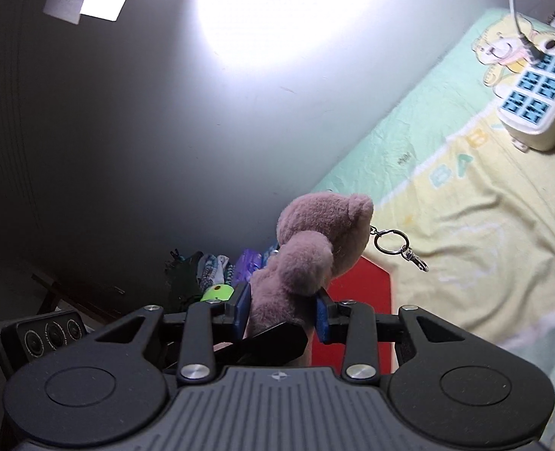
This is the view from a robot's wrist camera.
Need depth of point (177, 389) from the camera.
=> 5.2 centimetres
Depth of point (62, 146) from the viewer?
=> 84.0 centimetres
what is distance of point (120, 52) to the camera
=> 57.0 centimetres
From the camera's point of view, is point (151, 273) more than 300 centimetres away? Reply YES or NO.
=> NO
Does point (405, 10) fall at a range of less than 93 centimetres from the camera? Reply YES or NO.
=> YES
